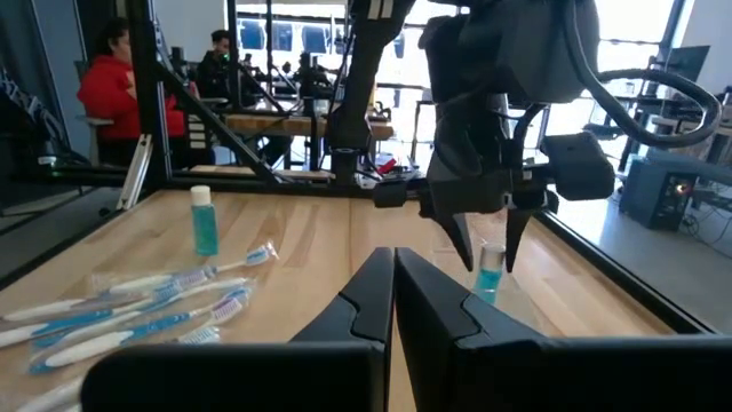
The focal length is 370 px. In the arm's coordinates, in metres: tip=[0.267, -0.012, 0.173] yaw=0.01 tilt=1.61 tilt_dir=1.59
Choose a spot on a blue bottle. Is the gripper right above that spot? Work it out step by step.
Blue bottle: pixel (204, 212)
Where the gripper would land: below the picture
Gap right in the picture ≈ -0.214 m
Gap up in the picture ≈ 0.348 m
Picture right, in the arm's axes = (cos(yaw), sin(yaw)) = (cos(0.01), sin(0.01)) = (1.000, 0.010)
Picture up, in the arm's axes = (-sin(yaw), cos(yaw)) = (-0.010, 1.000)
Move = gap right × picture right + gap up × picture up = -0.214 × (1.000, 0.010) + 0.348 × (-0.010, 1.000) = (-0.217, 0.346) m
Goal = tip + move = (0.267, -0.012) + (-0.217, 0.346) = (0.050, 0.334) m
Distance to move = √((-0.217)² + 0.346²) = 0.408 m
Lined up (within 0.02 m)? 0.408 ≥ 0.02, so no
